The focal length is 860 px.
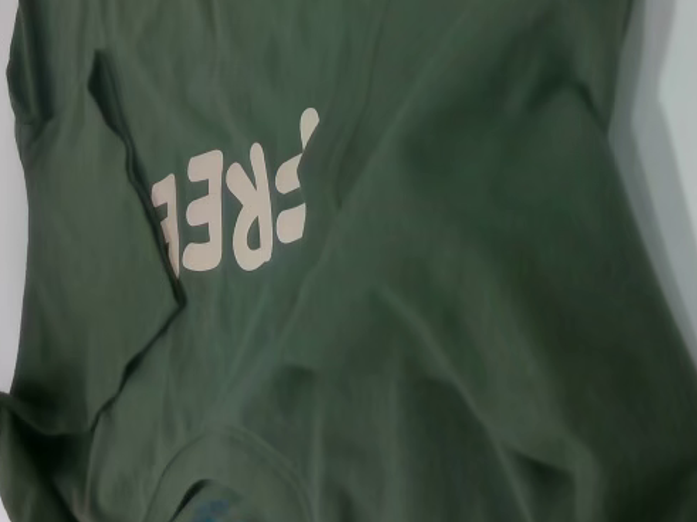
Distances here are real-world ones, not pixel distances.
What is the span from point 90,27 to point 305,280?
0.931 ft

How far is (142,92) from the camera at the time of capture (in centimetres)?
45.7

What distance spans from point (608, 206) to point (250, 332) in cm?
18.3

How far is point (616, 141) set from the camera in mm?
223

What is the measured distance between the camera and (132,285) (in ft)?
1.484

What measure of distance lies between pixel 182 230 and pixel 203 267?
2.9cm

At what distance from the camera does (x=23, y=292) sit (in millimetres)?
603

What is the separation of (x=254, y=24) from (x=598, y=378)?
231 millimetres

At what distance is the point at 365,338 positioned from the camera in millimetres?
282

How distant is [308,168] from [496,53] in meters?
0.106

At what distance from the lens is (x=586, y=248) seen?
21.7 cm

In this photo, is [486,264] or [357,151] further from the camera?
[357,151]

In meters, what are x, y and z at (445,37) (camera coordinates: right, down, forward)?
(0.030, -0.069, 0.264)

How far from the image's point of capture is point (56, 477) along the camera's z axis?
0.529 m

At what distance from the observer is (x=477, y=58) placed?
24.5cm

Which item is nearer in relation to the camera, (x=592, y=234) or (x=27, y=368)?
(x=592, y=234)

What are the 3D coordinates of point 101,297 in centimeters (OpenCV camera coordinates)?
(-13.5, 2.0, 48.2)

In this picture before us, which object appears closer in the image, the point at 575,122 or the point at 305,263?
the point at 575,122

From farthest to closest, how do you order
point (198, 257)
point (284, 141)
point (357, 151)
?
point (198, 257)
point (284, 141)
point (357, 151)

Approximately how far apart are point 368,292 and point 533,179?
0.069 meters

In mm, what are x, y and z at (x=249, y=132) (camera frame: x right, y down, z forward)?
(-42, -55, 369)

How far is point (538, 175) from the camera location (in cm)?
22.8

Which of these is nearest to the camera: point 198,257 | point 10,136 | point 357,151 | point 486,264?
point 486,264
